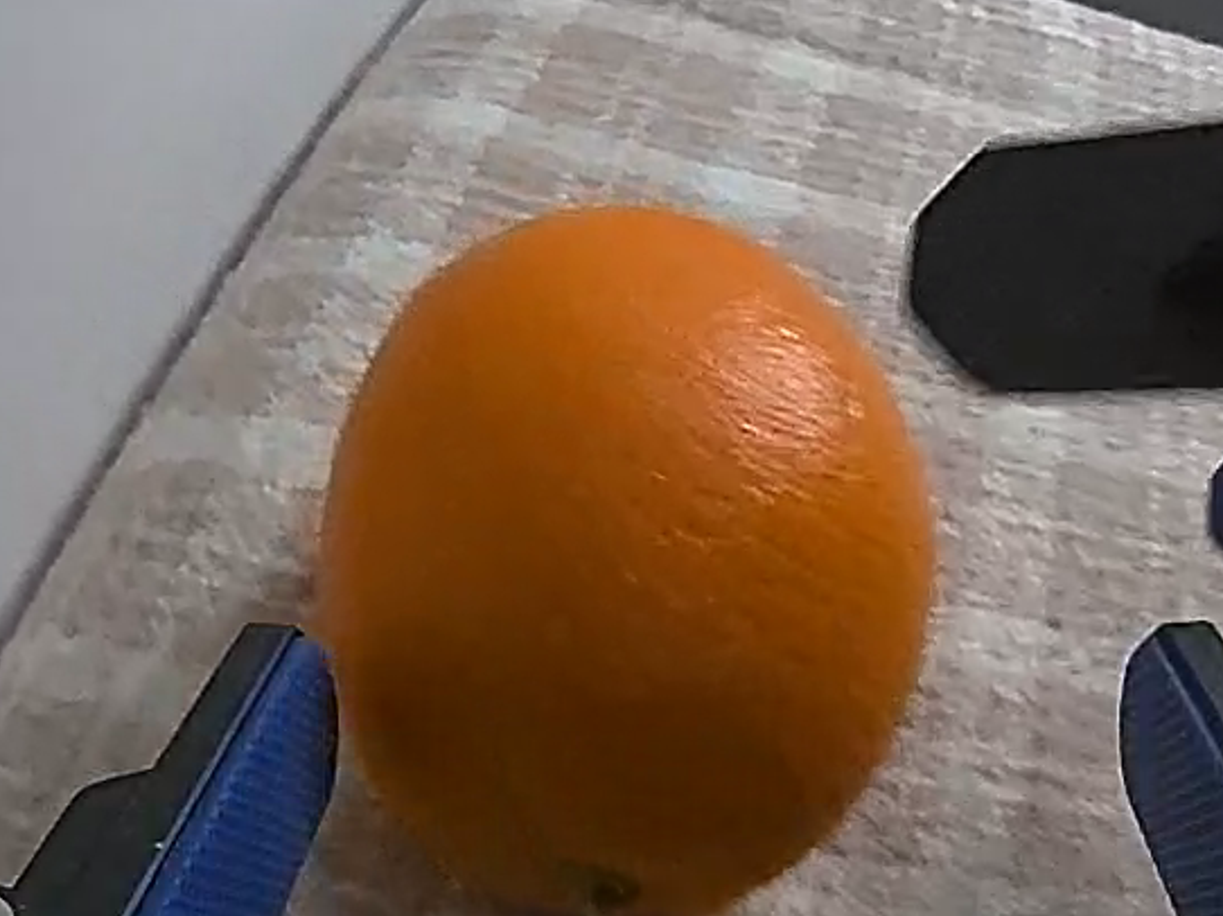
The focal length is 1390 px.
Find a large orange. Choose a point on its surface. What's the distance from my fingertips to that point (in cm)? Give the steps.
Where the fingertips would meet: at (728, 643), depth ≈ 13.1 cm
Large orange: at (623, 549), depth ≈ 11.5 cm
Ahead = object depth - fingertip depth = 11.5 - 13.1 = -1.6 cm
Right of the fingertips ≈ -0.9 cm
Down from the fingertips ≈ -1.2 cm
Straight-line distance = sqrt(ahead^2 + right^2 + down^2) = sqrt((-1.6)^2 + (-0.9)^2 + (-1.2)^2) = 2.2 cm
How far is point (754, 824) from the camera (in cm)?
12.1
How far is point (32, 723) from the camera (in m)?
0.144
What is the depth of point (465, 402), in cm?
12.2
